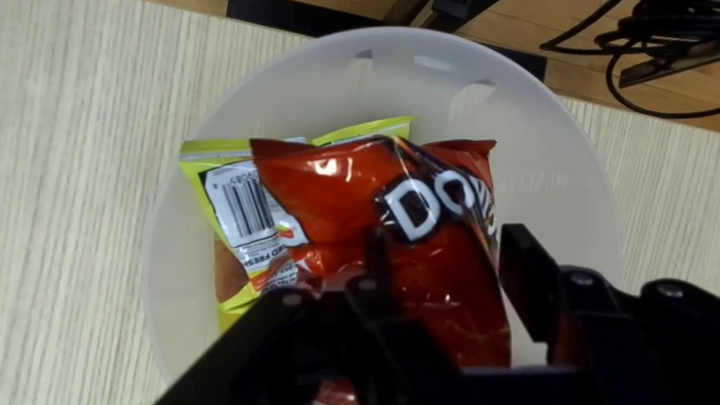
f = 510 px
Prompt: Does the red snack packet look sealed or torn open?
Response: It looks sealed.

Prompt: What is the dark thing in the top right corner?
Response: It is a bunch of coiled black cable.

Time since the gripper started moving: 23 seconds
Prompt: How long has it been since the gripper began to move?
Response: It has been 23 seconds since the gripper started moving.

Prompt: For this photo, is the frosted white bowl at (349, 91) or the point at (246, 202) closer to the camera? Answer in a sentence.
Response: The closer one is the point at (246, 202).

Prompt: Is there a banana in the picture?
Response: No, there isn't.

